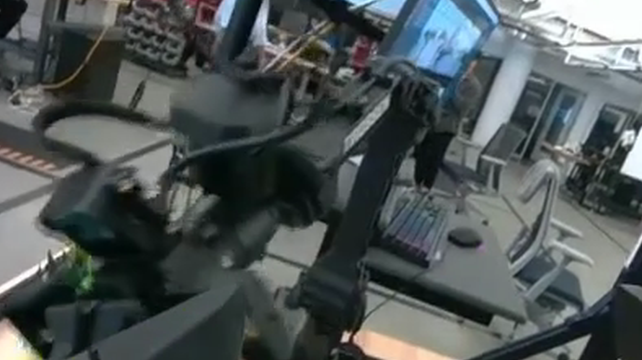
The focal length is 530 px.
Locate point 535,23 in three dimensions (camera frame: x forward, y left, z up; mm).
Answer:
(4628, -1923, 1405)

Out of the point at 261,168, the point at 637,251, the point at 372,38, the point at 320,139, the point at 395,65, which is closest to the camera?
the point at 261,168

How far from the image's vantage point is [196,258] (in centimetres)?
31.3

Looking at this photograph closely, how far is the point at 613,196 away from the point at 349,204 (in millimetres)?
4726

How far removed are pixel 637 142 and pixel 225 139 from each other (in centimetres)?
504.5

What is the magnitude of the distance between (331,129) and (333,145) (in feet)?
0.083

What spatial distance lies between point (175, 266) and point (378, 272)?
73.6 centimetres

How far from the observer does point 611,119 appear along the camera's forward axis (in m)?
4.504

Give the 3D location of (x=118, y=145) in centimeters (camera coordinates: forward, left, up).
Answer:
(366.1, 132.0, 21.8)

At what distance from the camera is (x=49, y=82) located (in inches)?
157.44

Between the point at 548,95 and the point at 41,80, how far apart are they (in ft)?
13.030

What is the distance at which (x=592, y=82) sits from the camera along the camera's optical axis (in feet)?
14.836

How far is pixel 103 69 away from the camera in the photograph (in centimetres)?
417.6

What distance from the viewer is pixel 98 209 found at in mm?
279

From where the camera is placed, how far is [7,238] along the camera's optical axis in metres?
2.331

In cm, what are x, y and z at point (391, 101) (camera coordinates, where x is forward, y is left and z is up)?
(54.9, -7.5, 8.1)

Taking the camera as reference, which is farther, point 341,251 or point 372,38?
point 372,38

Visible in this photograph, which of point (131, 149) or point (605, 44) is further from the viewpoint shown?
point (605, 44)

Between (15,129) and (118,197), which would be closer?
(118,197)

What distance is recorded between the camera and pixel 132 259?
301 millimetres

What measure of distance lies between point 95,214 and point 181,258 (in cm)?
5.3

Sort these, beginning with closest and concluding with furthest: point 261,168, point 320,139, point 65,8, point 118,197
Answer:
point 118,197 → point 261,168 → point 320,139 → point 65,8

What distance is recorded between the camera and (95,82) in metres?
4.165
